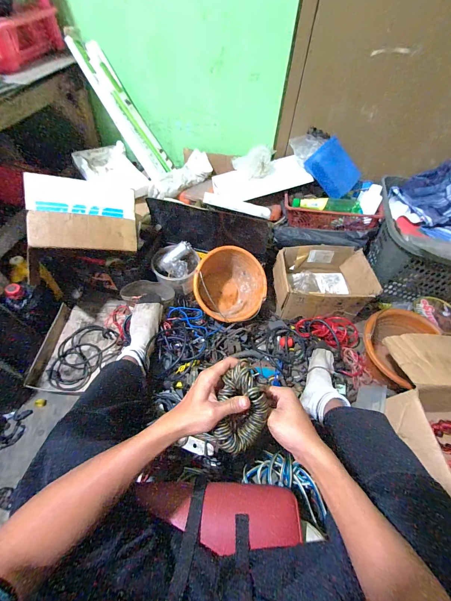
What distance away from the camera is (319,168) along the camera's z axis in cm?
88.0

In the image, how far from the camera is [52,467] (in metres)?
0.381

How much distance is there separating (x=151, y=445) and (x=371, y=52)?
43.59 inches

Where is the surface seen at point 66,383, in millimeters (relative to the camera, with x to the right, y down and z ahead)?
(-499, 261, 807)

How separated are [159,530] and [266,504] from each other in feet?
0.681

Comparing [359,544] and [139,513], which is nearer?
[359,544]

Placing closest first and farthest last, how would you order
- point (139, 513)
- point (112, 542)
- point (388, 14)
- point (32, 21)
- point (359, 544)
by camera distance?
point (359, 544) → point (112, 542) → point (139, 513) → point (388, 14) → point (32, 21)

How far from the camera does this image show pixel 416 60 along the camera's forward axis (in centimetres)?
72.1

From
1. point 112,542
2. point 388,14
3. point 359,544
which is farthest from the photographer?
point 388,14

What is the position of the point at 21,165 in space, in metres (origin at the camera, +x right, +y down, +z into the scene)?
(-0.642, -0.425, 0.807)

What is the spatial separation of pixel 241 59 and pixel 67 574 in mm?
1211

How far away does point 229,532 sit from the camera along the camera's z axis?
1.514ft

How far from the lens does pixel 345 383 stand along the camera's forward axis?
827 mm

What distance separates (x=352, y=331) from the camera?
2.925 ft

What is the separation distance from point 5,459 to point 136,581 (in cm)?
58.2

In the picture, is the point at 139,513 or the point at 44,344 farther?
the point at 44,344

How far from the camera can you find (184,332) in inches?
34.41

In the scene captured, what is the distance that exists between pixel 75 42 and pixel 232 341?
1018mm

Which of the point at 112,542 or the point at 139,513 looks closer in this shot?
the point at 112,542

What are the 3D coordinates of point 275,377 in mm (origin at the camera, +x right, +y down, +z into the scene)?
(157, 240, 802)

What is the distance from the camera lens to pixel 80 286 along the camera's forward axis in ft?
3.074

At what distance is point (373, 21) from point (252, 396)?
100.6 cm

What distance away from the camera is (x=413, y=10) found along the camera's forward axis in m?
0.652
